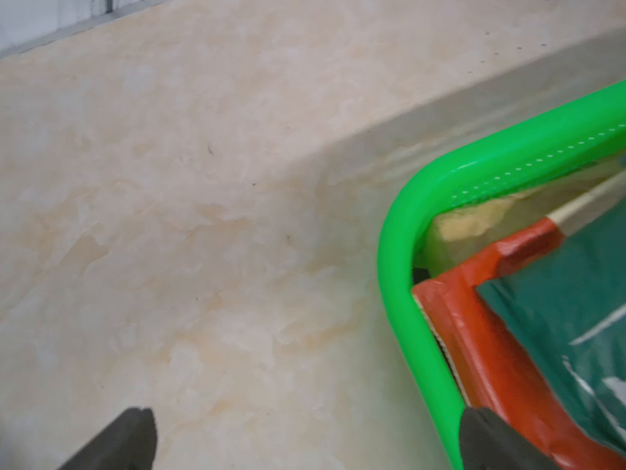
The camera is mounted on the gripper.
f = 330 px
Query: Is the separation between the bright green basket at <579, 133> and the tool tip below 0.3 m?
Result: Yes.
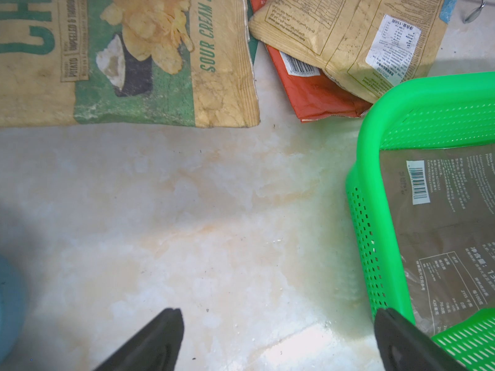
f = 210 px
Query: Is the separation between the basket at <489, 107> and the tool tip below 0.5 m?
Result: Yes.
